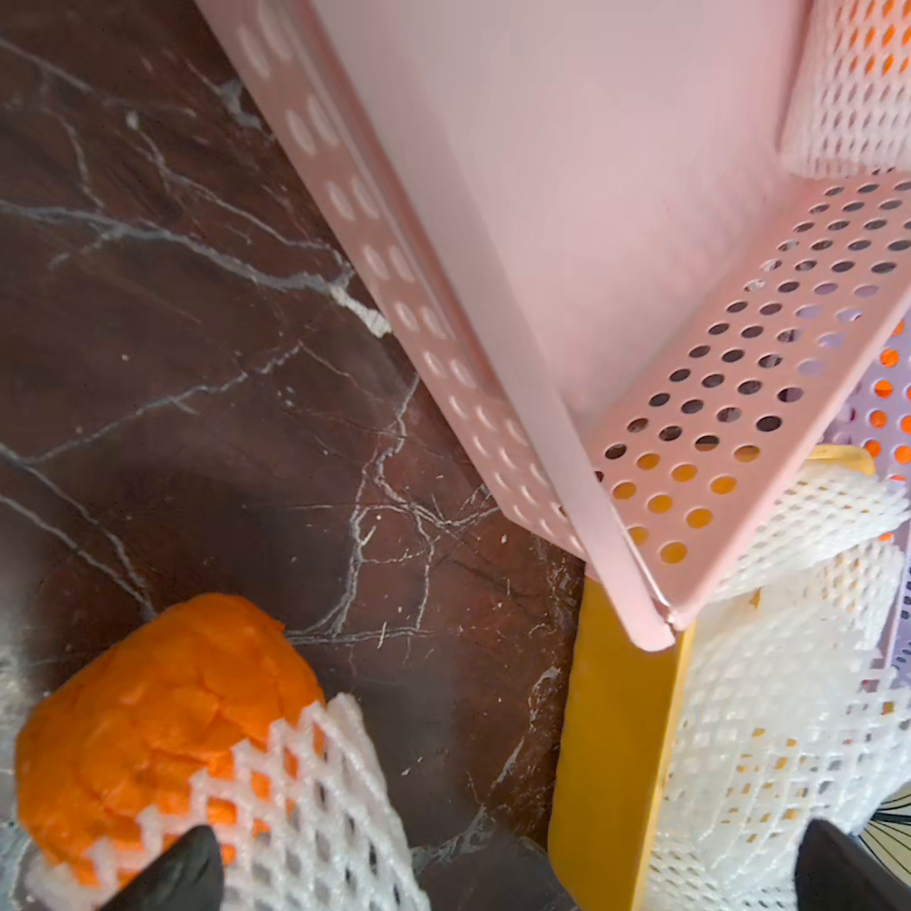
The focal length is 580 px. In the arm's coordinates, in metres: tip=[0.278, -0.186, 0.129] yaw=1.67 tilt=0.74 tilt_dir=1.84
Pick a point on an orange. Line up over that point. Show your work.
Orange: at (149, 719)
Going straight down, the gripper lands at: (257, 595)
Error right in the picture ≈ -0.038 m
Error up in the picture ≈ 0.004 m
Picture right, in the arm's axes = (cos(yaw), sin(yaw)) = (cos(1.67), sin(1.67)) = (-0.099, 0.995)
Picture up, in the arm's axes = (-sin(yaw), cos(yaw)) = (-0.995, -0.099)
Move = error right · picture right + error up · picture up = -0.038 · (-0.099, 0.995) + 0.004 · (-0.995, -0.099) = (0.000, -0.038) m
Target = tip + move = (0.278, -0.186) + (0.000, -0.038) = (0.278, -0.224) m
Length of the move = √(0.000² + (-0.038)²) = 0.038 m
Lined up before moving (within 0.02 m)? 0.038 ≥ 0.02, so no
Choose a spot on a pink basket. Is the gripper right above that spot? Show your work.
Pink basket: at (644, 300)
Going straight down, the gripper lands at: (257, 595)
Error right in the picture ≈ 0.168 m
Error up in the picture ≈ 0.075 m
Picture right, in the arm's axes = (cos(yaw), sin(yaw)) = (cos(1.67), sin(1.67)) = (-0.099, 0.995)
Picture up, in the arm's axes = (-sin(yaw), cos(yaw)) = (-0.995, -0.099)
Move = error right · picture right + error up · picture up = 0.168 · (-0.099, 0.995) + 0.075 · (-0.995, -0.099) = (-0.091, 0.160) m
Target = tip + move = (0.278, -0.186) + (-0.091, 0.160) = (0.187, -0.026) m
Length of the move = √((-0.091)² + 0.160²) = 0.184 m
Lined up (within 0.02 m)? 0.184 ≥ 0.02, so no
